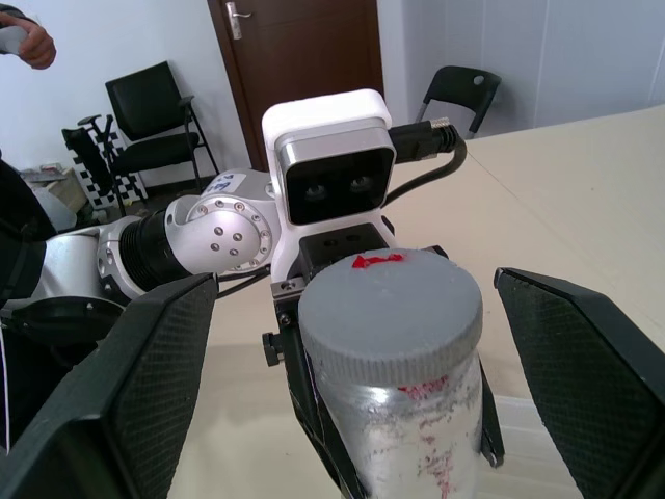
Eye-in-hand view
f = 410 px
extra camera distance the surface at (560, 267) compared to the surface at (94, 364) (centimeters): 34.7
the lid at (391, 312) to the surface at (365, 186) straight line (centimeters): 7.7
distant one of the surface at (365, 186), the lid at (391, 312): surface at (365, 186)
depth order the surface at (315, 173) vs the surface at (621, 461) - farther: surface at (315, 173)
